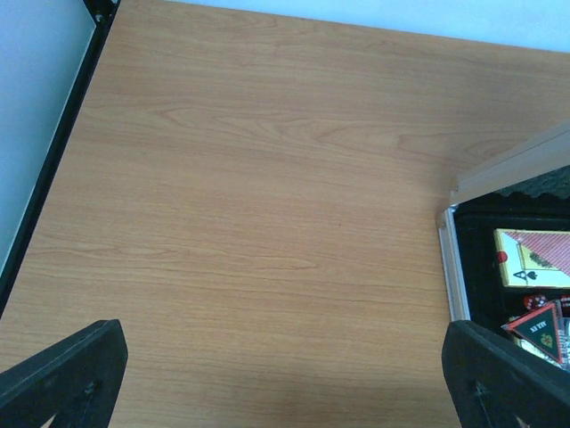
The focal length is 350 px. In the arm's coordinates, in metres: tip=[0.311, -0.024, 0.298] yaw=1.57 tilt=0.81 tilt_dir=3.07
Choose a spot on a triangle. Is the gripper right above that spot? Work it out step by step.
Triangle: at (539, 325)
Where the gripper would land: (264, 349)
Offset right in the image: about 0.282 m
Offset up in the image: about 0.021 m
Image right, in the arm's axes = (cos(yaw), sin(yaw)) = (cos(1.57), sin(1.57)) = (0.001, 1.000)
Image up, in the arm's axes = (-sin(yaw), cos(yaw)) = (-1.000, 0.001)
Move = offset right * image right + offset up * image up = 0.282 * (0.001, 1.000) + 0.021 * (-1.000, 0.001) = (-0.021, 0.282) m
Target = tip + move = (0.311, -0.024) + (-0.021, 0.282) = (0.290, 0.258) m
Length of the move = sqrt((-0.021)^2 + 0.282^2) = 0.283 m
Lined up (within 0.02 m)? 0.283 >= 0.02, so no
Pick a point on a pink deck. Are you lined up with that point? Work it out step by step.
Pink deck: at (534, 259)
Where the gripper would land: (264, 349)
Offset right in the image: about 0.297 m
Offset up in the image: about 0.091 m
Image right, in the arm's axes = (cos(yaw), sin(yaw)) = (cos(1.57), sin(1.57)) = (0.001, 1.000)
Image up, in the arm's axes = (-sin(yaw), cos(yaw)) = (-1.000, 0.001)
Move = offset right * image right + offset up * image up = 0.297 * (0.001, 1.000) + 0.091 * (-1.000, 0.001) = (-0.091, 0.297) m
Target = tip + move = (0.311, -0.024) + (-0.091, 0.297) = (0.220, 0.273) m
Length of the move = sqrt((-0.091)^2 + 0.297^2) = 0.311 m
Lined up (within 0.02 m)? 0.311 >= 0.02, so no
